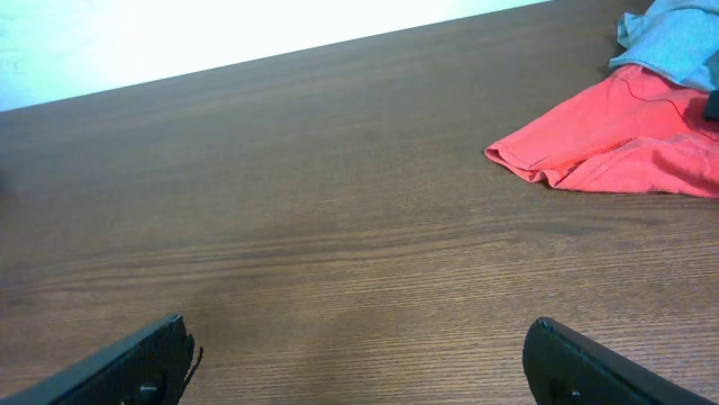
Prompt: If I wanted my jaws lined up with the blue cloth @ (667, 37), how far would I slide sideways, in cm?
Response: 29.7 centimeters right

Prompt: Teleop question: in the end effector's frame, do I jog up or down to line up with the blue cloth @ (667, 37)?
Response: up

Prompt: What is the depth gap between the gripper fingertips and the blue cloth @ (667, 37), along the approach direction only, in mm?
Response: 312 millimeters

